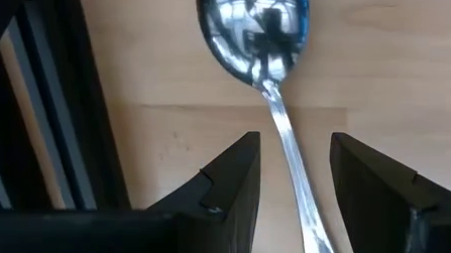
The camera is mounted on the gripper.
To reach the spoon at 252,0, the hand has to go left.
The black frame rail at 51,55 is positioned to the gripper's left.
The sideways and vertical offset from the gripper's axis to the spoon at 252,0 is 1.1cm left and 4.5cm up.
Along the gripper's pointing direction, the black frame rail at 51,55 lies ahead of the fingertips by 3.7cm.
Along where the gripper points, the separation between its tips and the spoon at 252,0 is 2.1cm.
